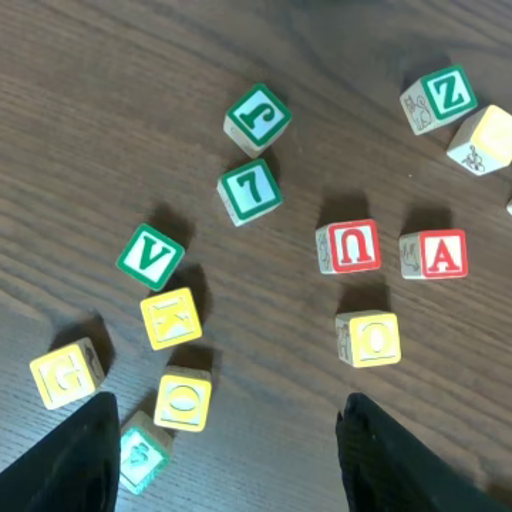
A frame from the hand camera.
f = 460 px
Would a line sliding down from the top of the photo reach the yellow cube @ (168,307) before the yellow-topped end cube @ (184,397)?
yes

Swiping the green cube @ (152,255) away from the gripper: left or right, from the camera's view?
left

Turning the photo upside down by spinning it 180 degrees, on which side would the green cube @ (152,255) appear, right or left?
right

